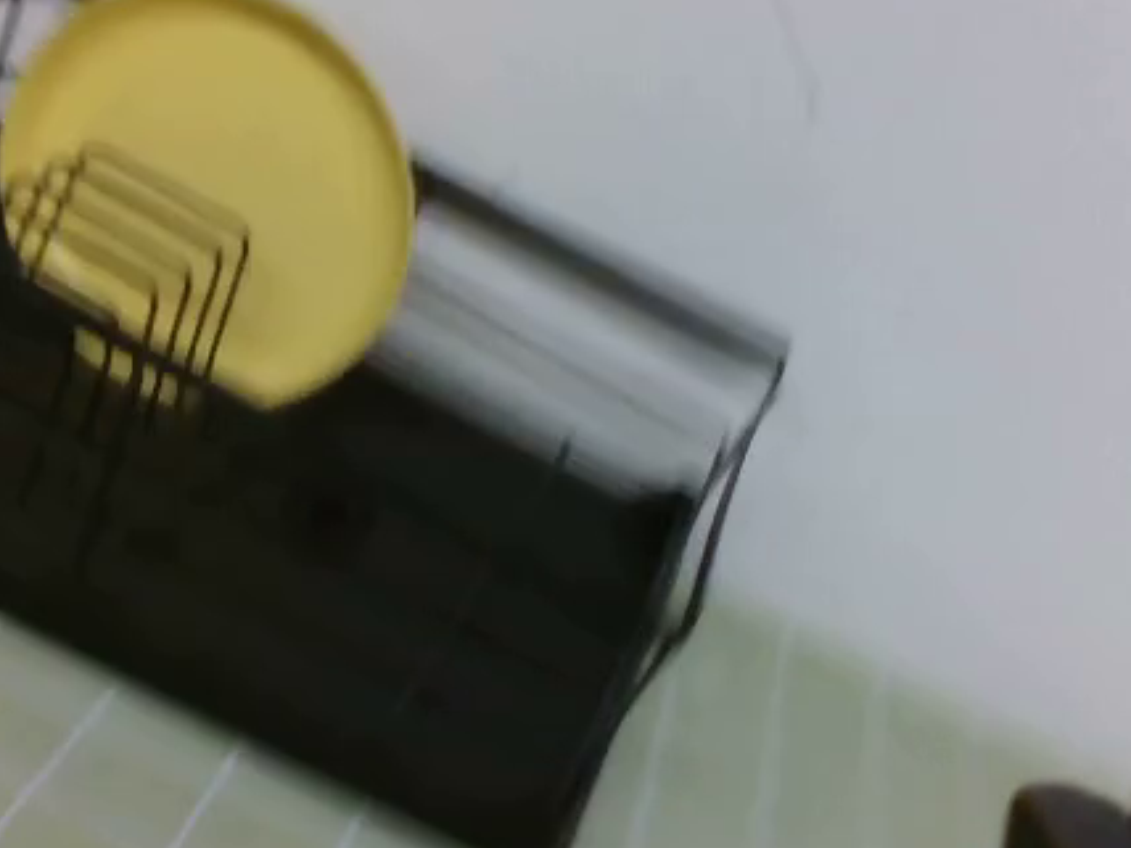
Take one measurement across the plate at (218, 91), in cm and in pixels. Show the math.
True span ≈ 17.4 cm
Opposite edges: (38, 54), (396, 293)
Span in the image = √((396 - 38)² + (293 - 54)²) = 430 px
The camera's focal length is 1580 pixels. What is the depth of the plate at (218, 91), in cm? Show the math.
Distance = focal length × true span / span in the image = 1580 × 17.4 / 430 = 63.9 cm
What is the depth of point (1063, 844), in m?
0.103
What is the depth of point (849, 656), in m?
0.706
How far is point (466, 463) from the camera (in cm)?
67.9
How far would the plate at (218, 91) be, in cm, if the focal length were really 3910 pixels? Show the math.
Distance = focal length × true span / span in the image = 3910 × 17.4 / 430 = 158.2 cm
